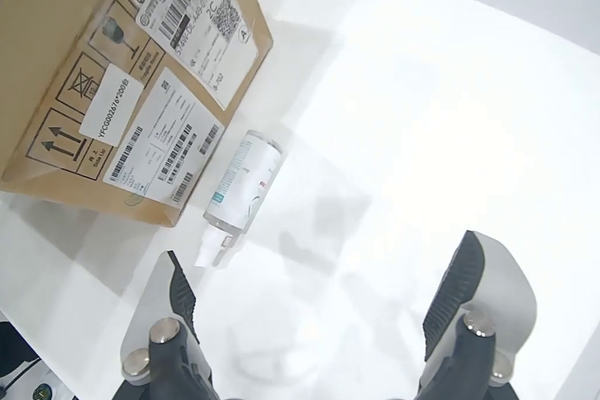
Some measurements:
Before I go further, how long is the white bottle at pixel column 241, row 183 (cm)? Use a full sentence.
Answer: The real-world length of the white bottle at pixel column 241, row 183 comes to approximately 14.5 centimetres.
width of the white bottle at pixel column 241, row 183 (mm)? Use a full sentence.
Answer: For the white bottle at pixel column 241, row 183, the width is 42 millimetres.
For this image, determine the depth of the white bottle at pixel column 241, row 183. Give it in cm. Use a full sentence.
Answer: The distance between the lens and the white bottle at pixel column 241, row 183 is 26.7 centimetres.
